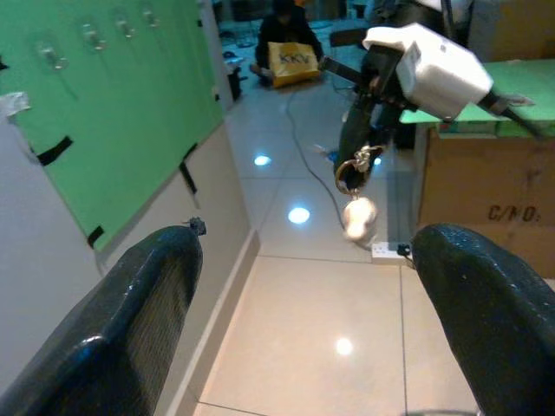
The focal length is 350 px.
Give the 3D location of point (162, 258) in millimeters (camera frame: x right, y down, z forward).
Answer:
(-25, 10, 75)

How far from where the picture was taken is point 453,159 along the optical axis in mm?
936

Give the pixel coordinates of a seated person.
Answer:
[274,29]

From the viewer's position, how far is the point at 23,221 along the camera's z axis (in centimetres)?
46.8

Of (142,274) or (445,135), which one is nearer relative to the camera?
(142,274)

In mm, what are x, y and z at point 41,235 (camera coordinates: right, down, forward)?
(-336, 33, 491)

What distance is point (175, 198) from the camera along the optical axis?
81.0 centimetres

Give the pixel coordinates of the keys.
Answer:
[351,171]

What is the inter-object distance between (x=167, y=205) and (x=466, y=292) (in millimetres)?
762

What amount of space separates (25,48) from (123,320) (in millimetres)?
549

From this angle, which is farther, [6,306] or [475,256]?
[6,306]

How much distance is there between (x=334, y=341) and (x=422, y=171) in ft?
1.770

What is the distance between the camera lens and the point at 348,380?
91.1cm

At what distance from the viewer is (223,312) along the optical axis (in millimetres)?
1014

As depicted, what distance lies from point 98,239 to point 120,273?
0.585 metres

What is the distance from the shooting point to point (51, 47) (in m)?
0.489

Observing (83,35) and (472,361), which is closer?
(472,361)

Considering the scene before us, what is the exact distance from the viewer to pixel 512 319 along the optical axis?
0.209 feet

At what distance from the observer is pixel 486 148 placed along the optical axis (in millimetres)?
899

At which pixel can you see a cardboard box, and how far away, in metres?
(485,200), 0.981 metres
